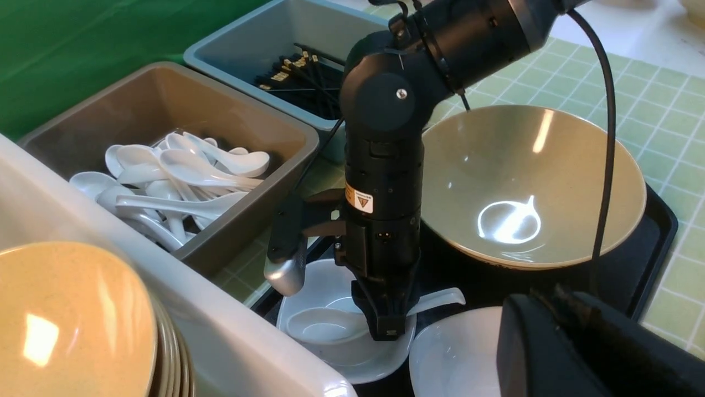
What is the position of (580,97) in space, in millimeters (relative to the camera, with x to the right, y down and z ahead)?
(320, -141, 706)

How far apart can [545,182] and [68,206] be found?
0.472m

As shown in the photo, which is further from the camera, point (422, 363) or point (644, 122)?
point (644, 122)

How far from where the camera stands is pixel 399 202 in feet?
1.166

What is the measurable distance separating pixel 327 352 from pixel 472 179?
25.1 centimetres

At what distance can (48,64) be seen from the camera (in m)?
0.614

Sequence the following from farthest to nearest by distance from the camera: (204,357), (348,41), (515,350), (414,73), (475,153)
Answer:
(348,41), (475,153), (204,357), (414,73), (515,350)

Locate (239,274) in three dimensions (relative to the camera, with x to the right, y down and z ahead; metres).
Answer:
(-0.124, 0.083, 0.550)

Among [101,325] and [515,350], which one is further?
[101,325]

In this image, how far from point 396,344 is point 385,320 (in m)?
0.074

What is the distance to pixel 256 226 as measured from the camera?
562mm

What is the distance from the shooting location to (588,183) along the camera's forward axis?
20.45 inches

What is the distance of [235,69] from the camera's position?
0.764 m

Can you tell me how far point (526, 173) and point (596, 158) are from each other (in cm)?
7.3

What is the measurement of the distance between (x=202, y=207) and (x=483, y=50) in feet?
1.232

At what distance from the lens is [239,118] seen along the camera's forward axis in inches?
25.14

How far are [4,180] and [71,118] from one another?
0.435 feet

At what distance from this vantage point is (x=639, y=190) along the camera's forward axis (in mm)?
462

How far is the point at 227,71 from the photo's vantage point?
75.7cm

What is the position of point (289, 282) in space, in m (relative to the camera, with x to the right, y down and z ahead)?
(-0.046, 0.061, 0.362)

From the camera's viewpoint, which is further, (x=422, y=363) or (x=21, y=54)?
(x=21, y=54)

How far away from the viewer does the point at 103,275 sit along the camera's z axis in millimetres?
356

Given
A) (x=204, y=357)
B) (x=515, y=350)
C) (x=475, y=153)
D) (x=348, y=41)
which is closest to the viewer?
(x=515, y=350)
